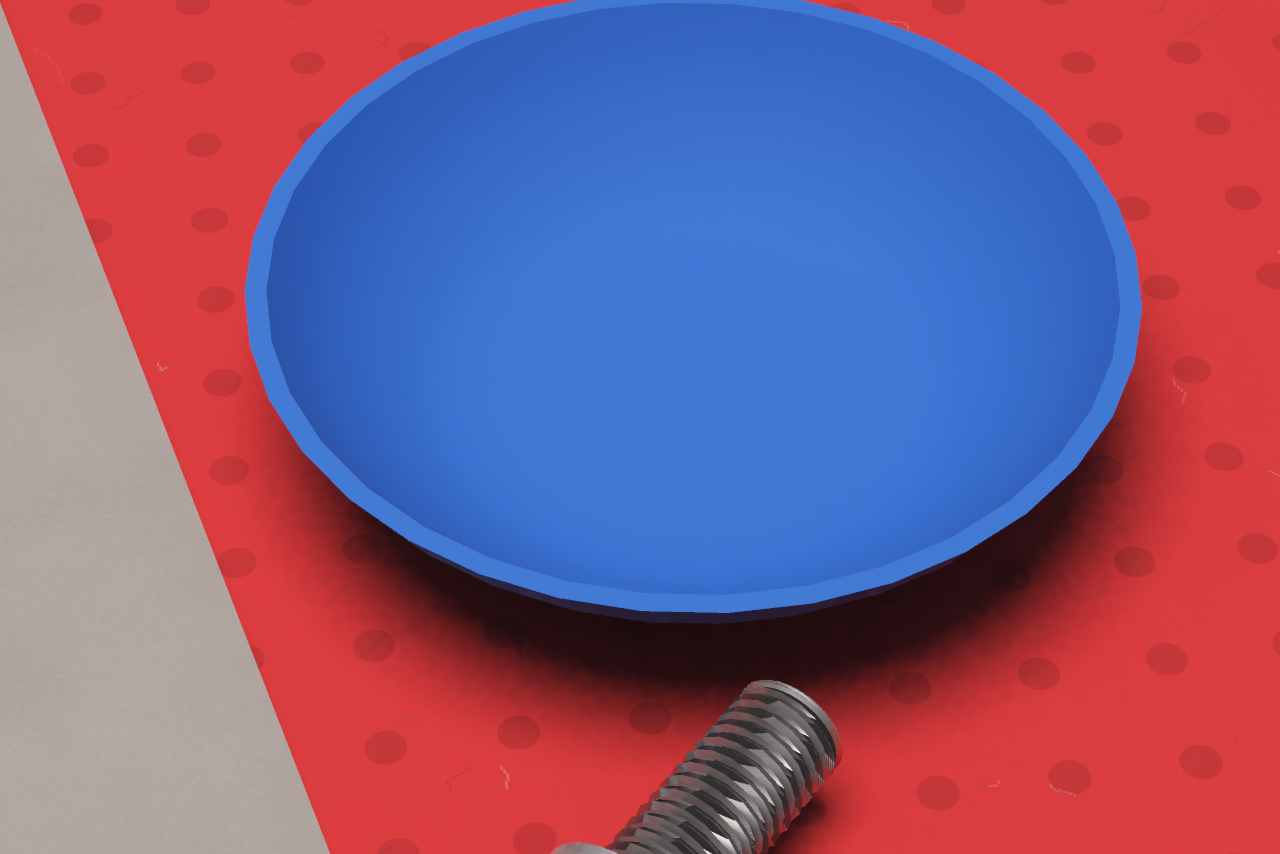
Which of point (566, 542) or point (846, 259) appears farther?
point (846, 259)

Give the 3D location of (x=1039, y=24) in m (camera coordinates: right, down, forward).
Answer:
(0.066, -0.066, 0.530)

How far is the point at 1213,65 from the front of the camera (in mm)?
523

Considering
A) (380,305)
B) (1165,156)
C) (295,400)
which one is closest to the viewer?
(295,400)

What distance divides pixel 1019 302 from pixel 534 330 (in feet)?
0.234

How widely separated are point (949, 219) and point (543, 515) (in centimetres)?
7.9

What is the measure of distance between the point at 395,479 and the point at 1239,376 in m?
0.127

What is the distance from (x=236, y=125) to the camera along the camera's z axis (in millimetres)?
513

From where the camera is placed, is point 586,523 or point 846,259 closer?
point 586,523

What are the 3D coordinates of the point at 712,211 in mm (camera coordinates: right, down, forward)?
(11, -33, 490)

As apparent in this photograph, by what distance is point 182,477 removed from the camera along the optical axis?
0.458 metres

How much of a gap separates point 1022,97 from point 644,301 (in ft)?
0.208

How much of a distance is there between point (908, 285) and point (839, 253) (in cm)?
1.3

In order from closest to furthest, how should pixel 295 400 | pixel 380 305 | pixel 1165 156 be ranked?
pixel 295 400 → pixel 380 305 → pixel 1165 156

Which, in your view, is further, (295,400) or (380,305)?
(380,305)

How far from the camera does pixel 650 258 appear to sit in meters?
0.486

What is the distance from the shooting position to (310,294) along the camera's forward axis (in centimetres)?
45.7

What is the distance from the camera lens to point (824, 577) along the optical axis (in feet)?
1.422

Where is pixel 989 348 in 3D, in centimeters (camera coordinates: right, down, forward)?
(5.0, -1.1, 46.5)

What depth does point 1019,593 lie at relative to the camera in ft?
1.460

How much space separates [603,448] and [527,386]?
17 mm

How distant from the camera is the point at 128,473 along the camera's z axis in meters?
0.459

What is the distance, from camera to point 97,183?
503 millimetres
